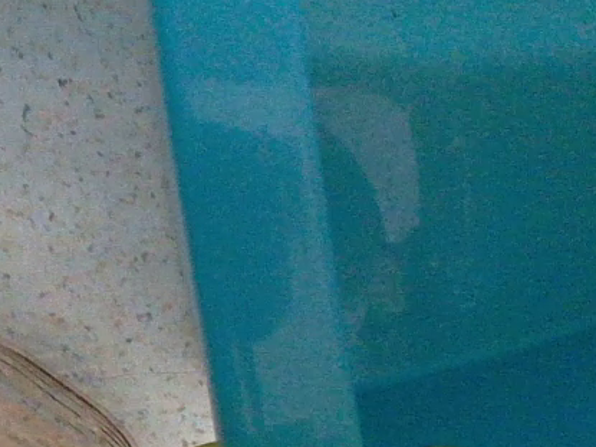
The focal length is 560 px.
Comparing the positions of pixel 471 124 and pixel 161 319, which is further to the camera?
pixel 471 124

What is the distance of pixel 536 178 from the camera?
28.1 cm

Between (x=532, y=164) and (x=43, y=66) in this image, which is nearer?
(x=43, y=66)

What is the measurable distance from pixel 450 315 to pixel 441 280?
0.66 inches

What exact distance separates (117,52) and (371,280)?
0.143 meters

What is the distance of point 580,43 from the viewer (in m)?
0.290

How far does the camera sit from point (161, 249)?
23.1cm

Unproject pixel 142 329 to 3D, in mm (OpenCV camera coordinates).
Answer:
(-63, 43, 226)

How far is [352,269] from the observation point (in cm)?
25.0

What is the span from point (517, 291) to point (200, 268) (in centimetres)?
24.8

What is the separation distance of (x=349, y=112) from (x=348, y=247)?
0.060 m

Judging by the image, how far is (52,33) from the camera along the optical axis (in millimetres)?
226

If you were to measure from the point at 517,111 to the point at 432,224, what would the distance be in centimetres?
7.5

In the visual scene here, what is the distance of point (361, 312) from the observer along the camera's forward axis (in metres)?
0.249

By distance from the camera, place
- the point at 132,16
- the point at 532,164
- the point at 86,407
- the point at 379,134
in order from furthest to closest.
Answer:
the point at 532,164, the point at 379,134, the point at 132,16, the point at 86,407

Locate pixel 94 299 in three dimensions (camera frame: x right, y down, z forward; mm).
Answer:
(-80, 30, 221)

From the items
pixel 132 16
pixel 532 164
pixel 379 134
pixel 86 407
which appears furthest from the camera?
pixel 532 164

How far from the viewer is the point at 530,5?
0.929 ft

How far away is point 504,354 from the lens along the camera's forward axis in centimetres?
26.2

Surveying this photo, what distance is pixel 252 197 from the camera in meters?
0.056

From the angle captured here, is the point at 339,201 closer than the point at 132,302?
No

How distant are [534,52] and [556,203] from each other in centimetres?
7.7

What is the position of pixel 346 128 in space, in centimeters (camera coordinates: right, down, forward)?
(2.2, -4.2, 25.4)
